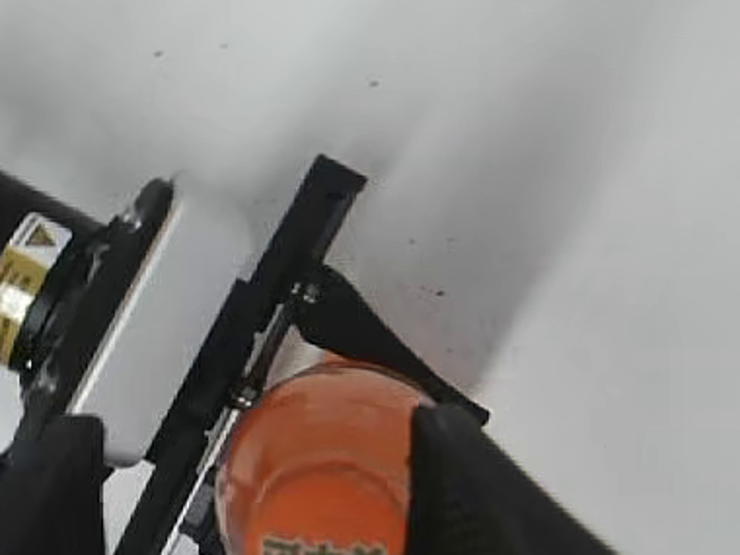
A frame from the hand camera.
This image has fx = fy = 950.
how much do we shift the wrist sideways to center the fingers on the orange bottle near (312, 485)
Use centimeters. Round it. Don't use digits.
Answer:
right by one centimetre
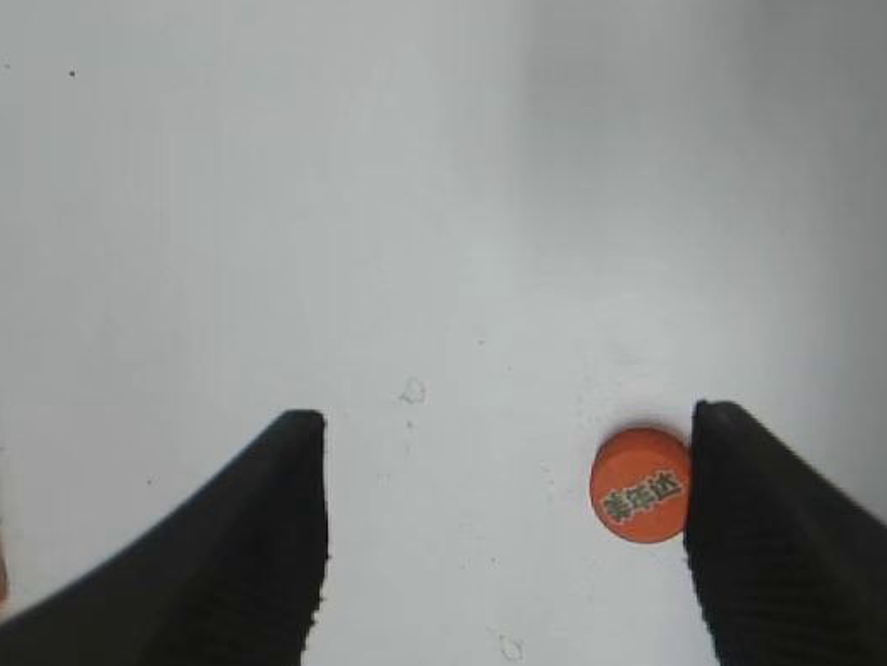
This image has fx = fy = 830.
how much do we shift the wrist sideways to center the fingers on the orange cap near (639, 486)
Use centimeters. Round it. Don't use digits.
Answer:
right by four centimetres
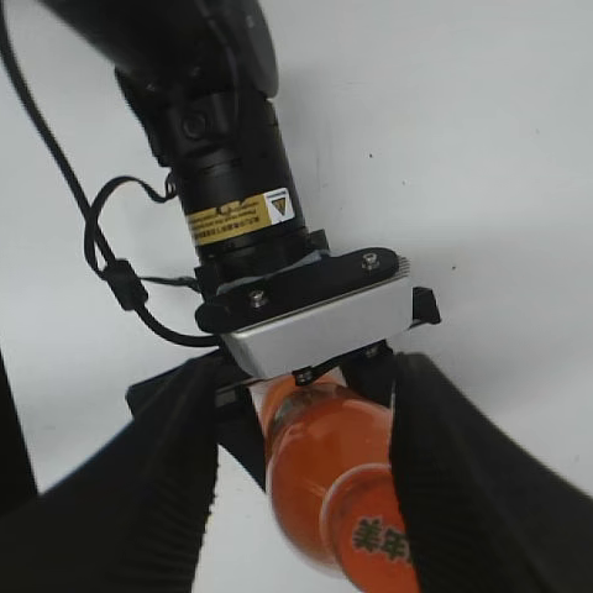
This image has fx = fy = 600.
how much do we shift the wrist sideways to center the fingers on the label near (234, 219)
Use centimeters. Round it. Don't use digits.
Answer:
left by three centimetres
